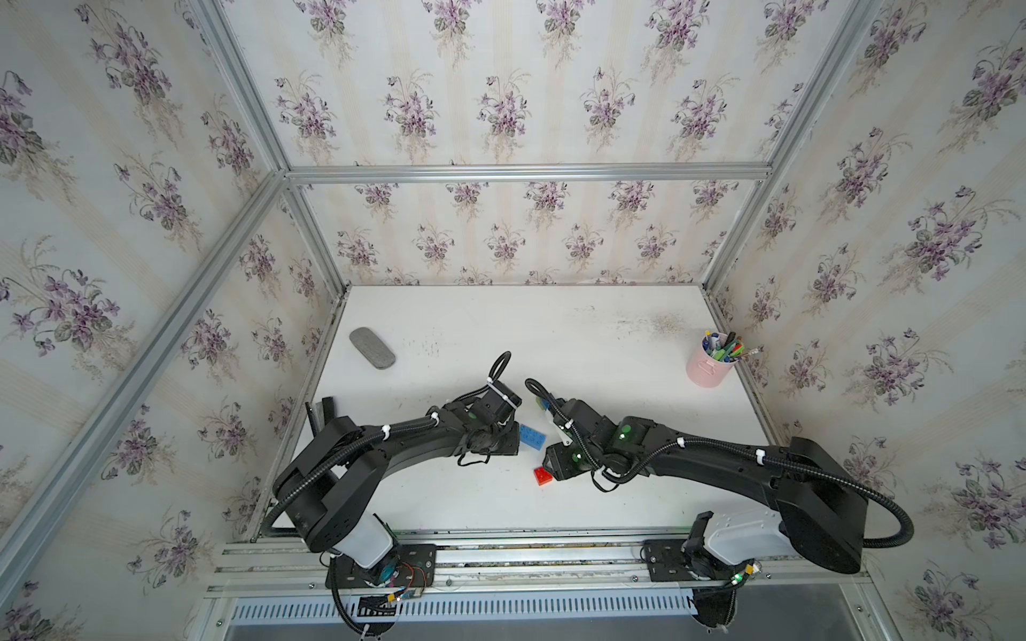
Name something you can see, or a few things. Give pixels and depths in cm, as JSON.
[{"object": "black stapler", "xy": [321, 414], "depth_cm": 91.4}, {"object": "aluminium enclosure frame", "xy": [98, 439], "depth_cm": 50.4}, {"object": "pink pen cup", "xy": [704, 369], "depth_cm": 94.5}, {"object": "pens in cup", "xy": [716, 345], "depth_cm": 96.3}]
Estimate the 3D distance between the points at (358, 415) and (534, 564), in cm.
50.9
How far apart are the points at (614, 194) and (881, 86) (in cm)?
53.1
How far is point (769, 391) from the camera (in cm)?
101.7
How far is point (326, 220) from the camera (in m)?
1.06
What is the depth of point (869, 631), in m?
0.69
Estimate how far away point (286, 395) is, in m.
0.97
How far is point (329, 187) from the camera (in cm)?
99.8
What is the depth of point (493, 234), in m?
1.13
